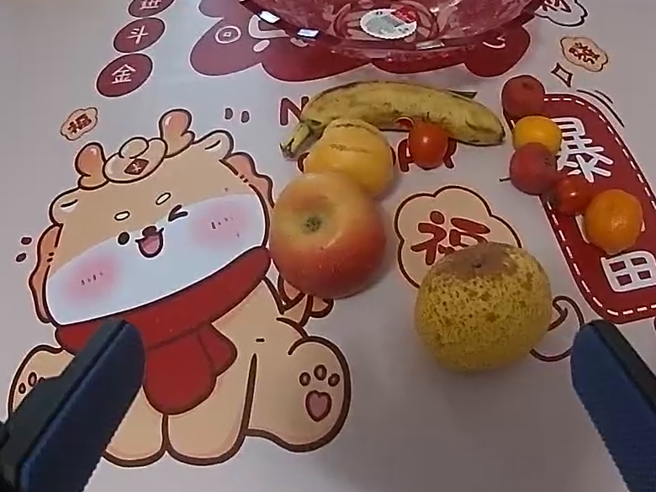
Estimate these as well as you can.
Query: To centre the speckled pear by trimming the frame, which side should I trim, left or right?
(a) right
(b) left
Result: b
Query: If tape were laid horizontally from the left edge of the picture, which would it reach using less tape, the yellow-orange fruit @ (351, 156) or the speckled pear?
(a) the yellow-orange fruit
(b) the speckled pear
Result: a
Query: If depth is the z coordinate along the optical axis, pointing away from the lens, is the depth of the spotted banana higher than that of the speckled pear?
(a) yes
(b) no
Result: a
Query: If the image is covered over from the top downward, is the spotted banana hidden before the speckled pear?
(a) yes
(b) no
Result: a
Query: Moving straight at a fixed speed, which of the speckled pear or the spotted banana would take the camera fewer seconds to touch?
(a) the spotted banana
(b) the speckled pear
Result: b
